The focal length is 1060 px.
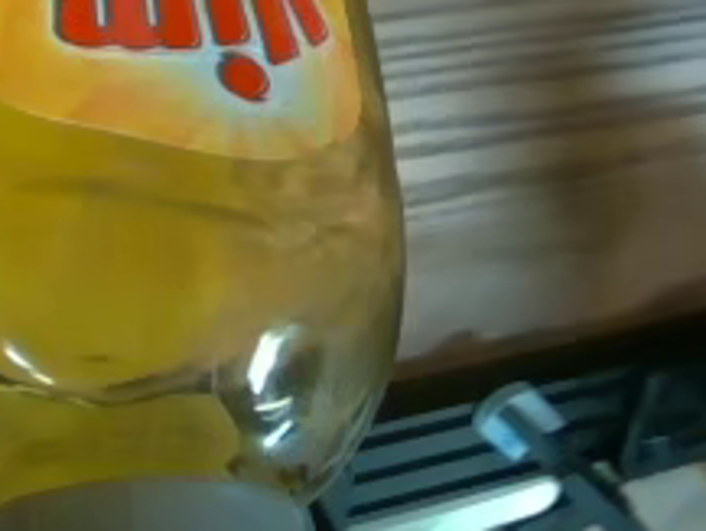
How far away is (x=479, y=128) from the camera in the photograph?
37.0 cm

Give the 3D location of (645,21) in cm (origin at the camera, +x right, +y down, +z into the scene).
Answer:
(9.5, -8.2, 37.2)

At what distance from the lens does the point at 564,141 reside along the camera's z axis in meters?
0.389

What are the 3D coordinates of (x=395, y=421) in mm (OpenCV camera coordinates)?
(14, 60, 417)

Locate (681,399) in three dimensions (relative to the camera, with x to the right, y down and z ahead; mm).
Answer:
(131, 54, 464)

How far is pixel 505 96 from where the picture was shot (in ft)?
1.200

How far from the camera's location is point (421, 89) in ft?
1.148

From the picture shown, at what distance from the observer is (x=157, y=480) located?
0.086 metres

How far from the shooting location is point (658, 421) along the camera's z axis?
467mm

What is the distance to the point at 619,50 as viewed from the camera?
1.230 feet

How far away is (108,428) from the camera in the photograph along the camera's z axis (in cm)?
8.6

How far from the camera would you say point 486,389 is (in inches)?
17.09
